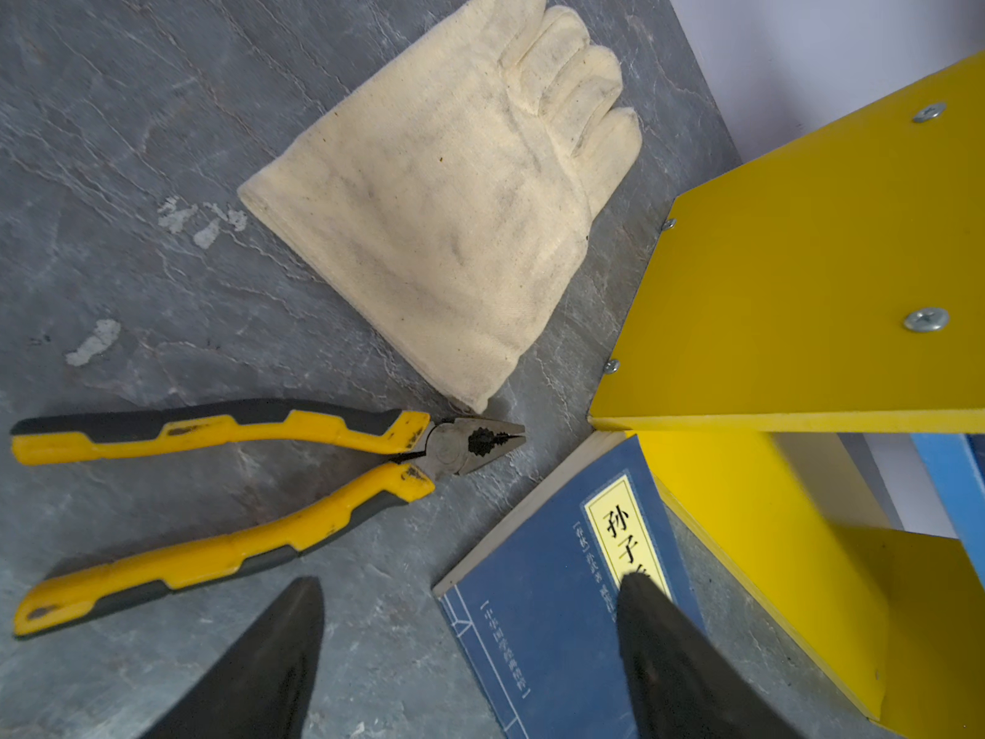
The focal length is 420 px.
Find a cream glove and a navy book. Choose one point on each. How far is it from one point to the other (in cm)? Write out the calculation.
Cream glove: at (437, 196), depth ≈ 20.1 cm
Navy book: at (527, 596), depth ≈ 19.8 cm
Difference in the image plane ≈ 18.4 cm
Depth difference = 20.1 - 19.8 = 0.3 cm
Distance = √(difference in the image plane² + depth difference²) = √(18.4² + 0.3²) = 18.4 cm
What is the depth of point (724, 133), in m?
0.393
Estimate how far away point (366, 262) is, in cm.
17.5
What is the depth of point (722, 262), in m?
0.243
